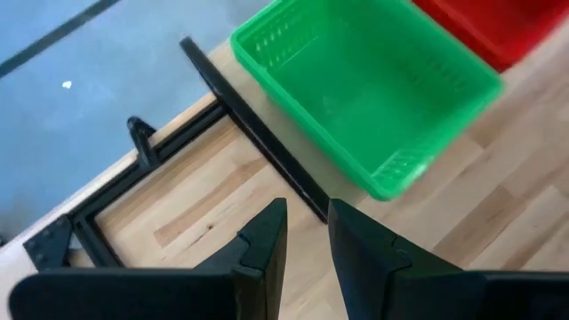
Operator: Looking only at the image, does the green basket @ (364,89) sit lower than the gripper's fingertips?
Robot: no
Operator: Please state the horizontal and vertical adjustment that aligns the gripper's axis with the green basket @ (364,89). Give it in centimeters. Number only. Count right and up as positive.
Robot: 5.9, 3.0
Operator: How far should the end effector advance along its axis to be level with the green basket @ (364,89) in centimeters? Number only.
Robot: 16.5
